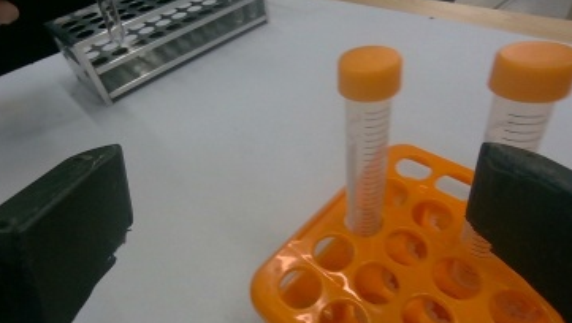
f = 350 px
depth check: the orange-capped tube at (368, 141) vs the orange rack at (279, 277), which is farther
orange rack
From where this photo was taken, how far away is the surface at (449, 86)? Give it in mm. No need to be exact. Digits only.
315
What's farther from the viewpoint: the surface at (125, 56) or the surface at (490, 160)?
surface at (125, 56)
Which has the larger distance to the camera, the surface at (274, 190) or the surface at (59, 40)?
surface at (59, 40)
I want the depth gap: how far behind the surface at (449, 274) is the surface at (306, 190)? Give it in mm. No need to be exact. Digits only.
102
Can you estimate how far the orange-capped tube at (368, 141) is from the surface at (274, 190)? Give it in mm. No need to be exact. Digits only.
133
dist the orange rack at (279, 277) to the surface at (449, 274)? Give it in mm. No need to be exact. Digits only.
71
